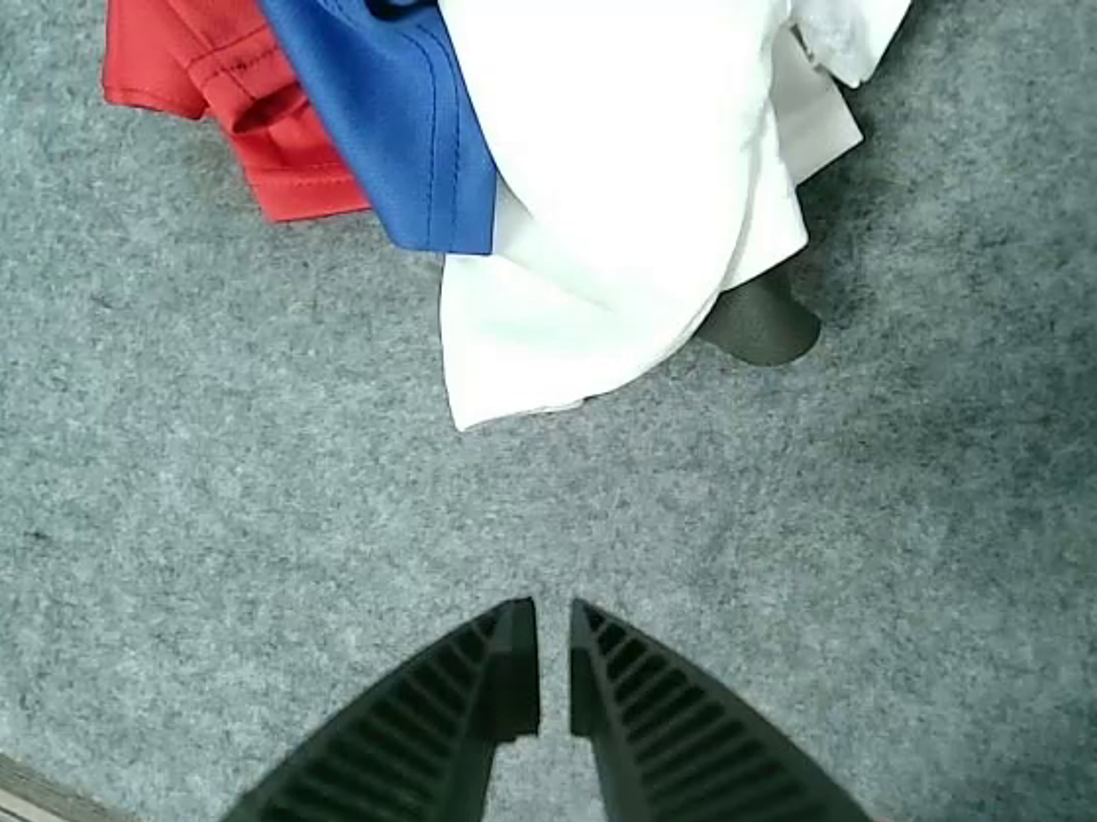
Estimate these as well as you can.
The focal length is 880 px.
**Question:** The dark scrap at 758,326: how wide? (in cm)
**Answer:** ~2 cm

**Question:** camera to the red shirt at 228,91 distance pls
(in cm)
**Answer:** ~23 cm

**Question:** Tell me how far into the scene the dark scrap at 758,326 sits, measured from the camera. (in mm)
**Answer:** ~189 mm

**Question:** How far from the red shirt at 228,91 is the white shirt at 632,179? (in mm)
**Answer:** ~121 mm

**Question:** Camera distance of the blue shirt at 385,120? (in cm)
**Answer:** ~21 cm

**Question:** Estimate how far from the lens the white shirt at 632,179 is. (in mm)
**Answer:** ~178 mm

